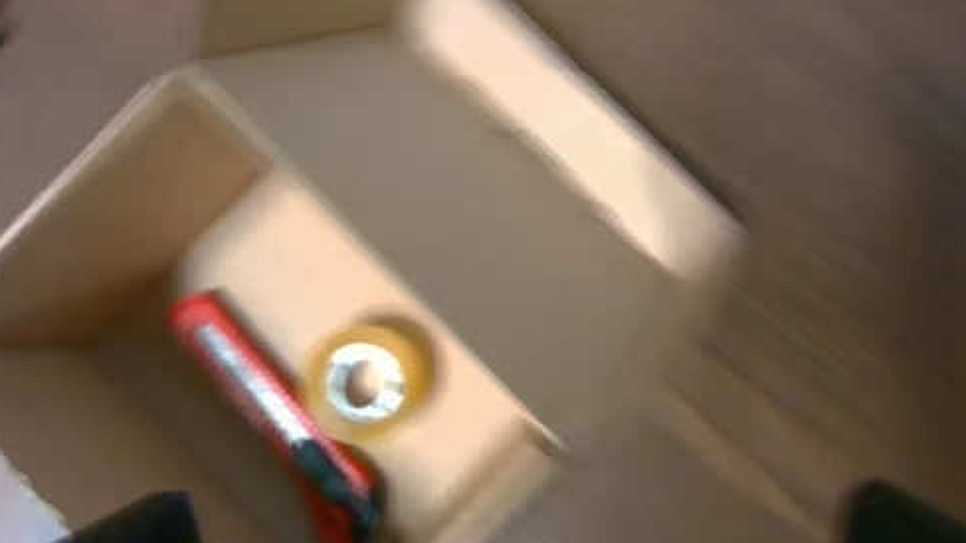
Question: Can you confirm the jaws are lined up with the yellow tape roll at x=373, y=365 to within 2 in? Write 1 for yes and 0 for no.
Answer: 0

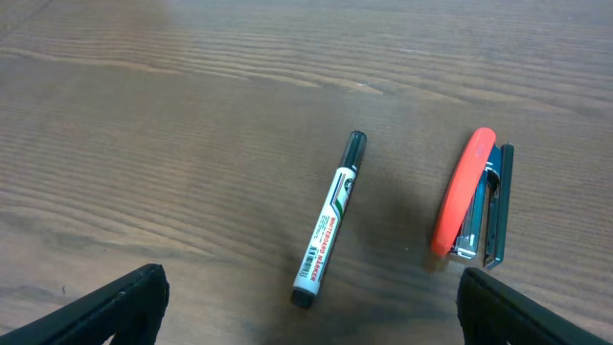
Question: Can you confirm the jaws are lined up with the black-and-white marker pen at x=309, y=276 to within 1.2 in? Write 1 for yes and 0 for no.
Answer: 0

